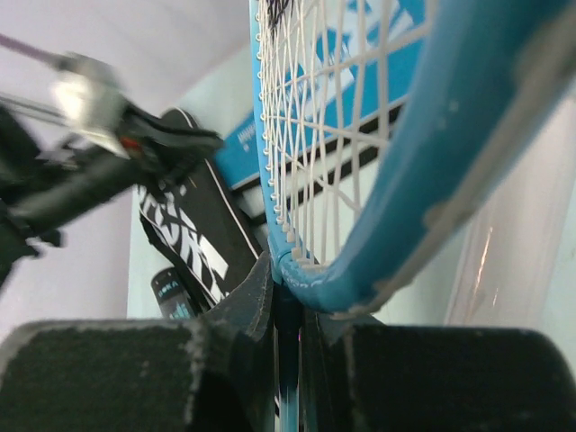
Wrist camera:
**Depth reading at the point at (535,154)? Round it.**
Around 26 centimetres.

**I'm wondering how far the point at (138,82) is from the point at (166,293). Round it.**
Around 46 centimetres.

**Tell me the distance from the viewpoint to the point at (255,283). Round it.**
Around 10 centimetres.

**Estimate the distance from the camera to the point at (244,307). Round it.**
Around 9 centimetres.

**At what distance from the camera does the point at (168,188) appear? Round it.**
Around 38 centimetres.

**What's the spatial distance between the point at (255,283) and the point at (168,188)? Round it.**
Around 31 centimetres.

